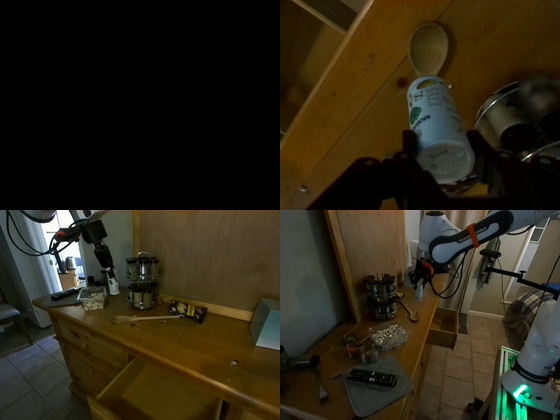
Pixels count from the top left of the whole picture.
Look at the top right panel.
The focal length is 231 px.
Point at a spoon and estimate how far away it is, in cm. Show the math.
Pixel: (429, 49)
Edge pixels: (408, 50), (448, 47)
Span in the image = √((448 - 408)² + (50 - 47)²) = 40 px
Real span ≈ 5.6 cm
Depth = focal length · real span / span in the image = 231 · 5.6 / 40 = 32.3 cm
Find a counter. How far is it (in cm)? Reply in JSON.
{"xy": [344, 139], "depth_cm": 45.1}
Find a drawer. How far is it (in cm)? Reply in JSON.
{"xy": [297, 56], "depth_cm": 61.5}
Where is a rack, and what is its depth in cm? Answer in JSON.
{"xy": [492, 102], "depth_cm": 36.0}
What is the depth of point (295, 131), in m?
0.44
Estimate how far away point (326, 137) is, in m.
0.45
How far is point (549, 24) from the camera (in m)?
0.31
